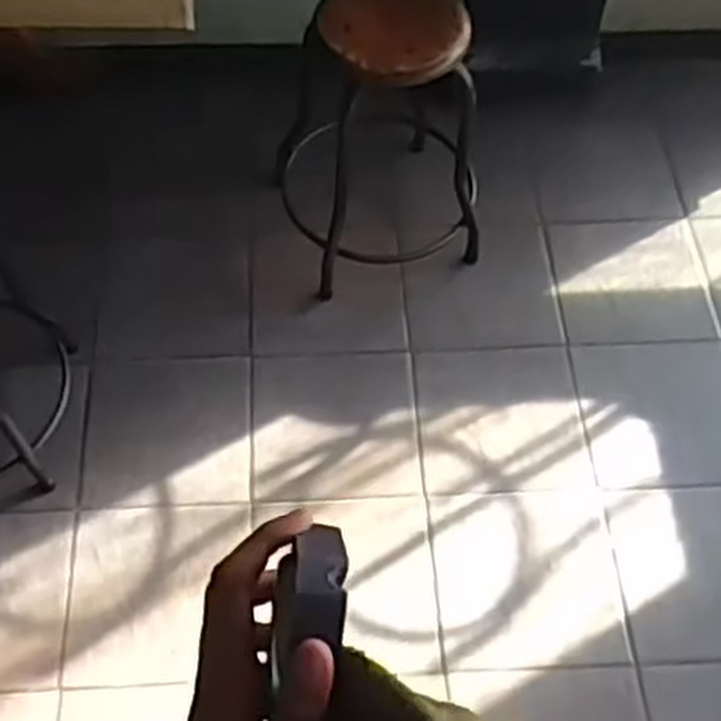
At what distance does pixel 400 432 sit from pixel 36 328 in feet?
2.13

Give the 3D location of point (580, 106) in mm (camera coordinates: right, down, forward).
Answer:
(454, -526, 2014)

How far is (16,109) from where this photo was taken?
71.25 inches

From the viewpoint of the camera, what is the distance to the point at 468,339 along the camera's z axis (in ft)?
5.86

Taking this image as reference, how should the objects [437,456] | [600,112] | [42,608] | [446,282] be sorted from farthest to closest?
[600,112]
[446,282]
[437,456]
[42,608]

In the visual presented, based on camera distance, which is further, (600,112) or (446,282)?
(600,112)

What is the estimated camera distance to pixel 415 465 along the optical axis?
1655 mm

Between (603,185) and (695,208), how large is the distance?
0.18 metres

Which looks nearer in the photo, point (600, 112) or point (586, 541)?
point (586, 541)

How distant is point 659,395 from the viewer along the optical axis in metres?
1.73

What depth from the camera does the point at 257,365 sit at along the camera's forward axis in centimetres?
174.3

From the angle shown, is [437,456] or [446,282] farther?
[446,282]

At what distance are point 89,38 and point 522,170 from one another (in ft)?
2.88

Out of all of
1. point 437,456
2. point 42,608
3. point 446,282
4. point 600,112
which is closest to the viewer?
point 42,608

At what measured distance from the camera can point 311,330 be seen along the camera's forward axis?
1789 mm

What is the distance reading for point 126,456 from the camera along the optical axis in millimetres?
1648

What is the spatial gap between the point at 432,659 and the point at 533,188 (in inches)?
37.65

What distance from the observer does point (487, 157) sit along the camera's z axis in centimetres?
193.6

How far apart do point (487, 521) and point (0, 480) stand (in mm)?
808

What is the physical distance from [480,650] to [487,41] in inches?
45.81

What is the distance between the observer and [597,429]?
66.79 inches

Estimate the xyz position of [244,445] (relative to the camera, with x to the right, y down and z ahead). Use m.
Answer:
(-0.201, 0.147, 1.669)

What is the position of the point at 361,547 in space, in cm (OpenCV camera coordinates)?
(0.1, 30.9, 159.1)
